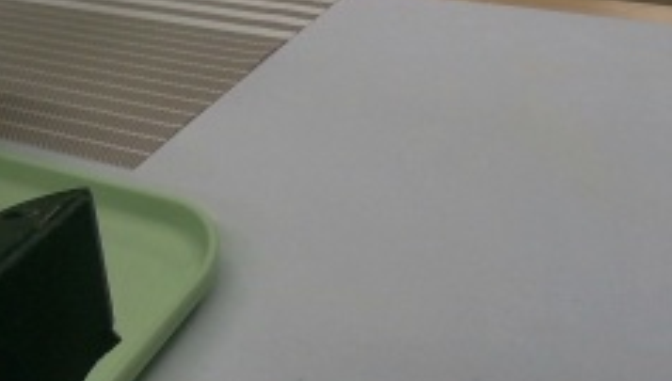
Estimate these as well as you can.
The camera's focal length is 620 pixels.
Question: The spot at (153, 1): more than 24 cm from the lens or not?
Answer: yes

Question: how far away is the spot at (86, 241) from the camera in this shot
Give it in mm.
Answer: 88 mm from the camera.

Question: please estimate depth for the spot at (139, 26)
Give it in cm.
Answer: About 41.0 cm.

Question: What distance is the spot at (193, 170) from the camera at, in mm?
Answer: The spot at (193, 170) sits about 271 mm away.

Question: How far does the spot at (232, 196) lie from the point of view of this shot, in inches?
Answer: 10.0 in from the camera.

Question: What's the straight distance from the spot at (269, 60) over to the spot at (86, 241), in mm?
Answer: Somewhere around 287 mm.

